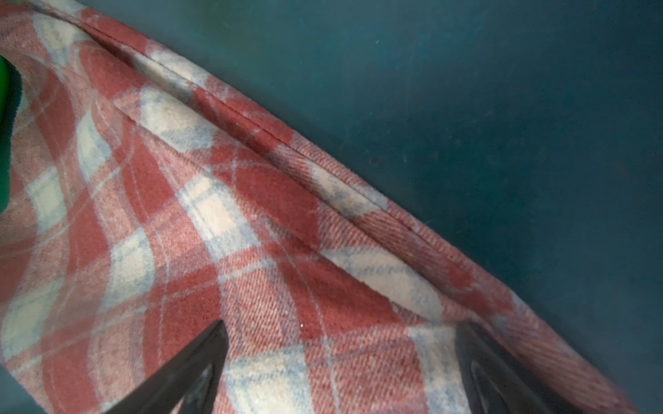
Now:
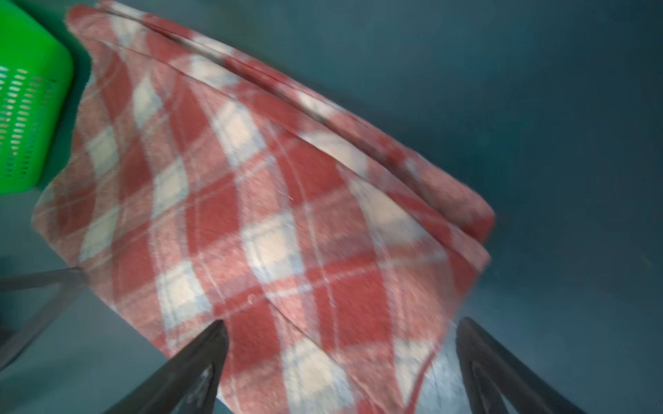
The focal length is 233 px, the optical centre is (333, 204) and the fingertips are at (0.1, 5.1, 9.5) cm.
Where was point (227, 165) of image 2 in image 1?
[206, 253]
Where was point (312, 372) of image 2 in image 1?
out of view
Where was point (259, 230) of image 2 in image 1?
[252, 372]
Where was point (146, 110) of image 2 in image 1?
[93, 158]
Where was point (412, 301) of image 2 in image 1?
out of view
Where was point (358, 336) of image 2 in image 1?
out of view
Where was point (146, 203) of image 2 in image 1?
[98, 285]
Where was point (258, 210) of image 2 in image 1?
[251, 336]
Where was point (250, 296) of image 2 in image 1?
out of view
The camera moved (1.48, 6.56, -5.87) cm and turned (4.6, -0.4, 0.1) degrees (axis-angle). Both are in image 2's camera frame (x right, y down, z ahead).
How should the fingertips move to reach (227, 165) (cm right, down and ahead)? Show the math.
In image 1: (206, 253)
Lens distortion: small
Corrected for the turn = (206, 253) rotated by (-4.6, 0.4, -0.1) degrees = (206, 273)
Disparity in y = 273 - 165 = 108 px
Pixels from centre = 273 - 204 = 69 px
Depth = (focal length × move down - pixels from centre × move ahead) / disparity = (233 × 6.56 - 69 × (-5.87)) / 108 = (1528.48 - (-405.03)) / 108 = 1933.51 / 108 = 17.9 cm
Right of the camera ≈ -8.2 cm
Down from the camera ≈ -2.8 cm
From the fingertips = (right, down, depth) - fingertips = (-8.2, -2.8, 17.9) - (0.1, 5.1, 9.5) = (-8.3, -7.9, 8.4) cm
Between the fingers? no
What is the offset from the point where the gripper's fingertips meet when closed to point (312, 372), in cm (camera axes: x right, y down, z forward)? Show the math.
In image 1: out of view, so can't triangulate
Estimated depth ≈ 15.0 cm
Right of the camera ≈ -1.4 cm
Down from the camera ≈ 10.1 cm
From the fingertips = (right, down, depth) - fingertips = (-1.4, 10.1, 15.0) - (0.1, 5.1, 9.5) = (-1.5, 5.0, 5.5) cm
Between the fingers? no
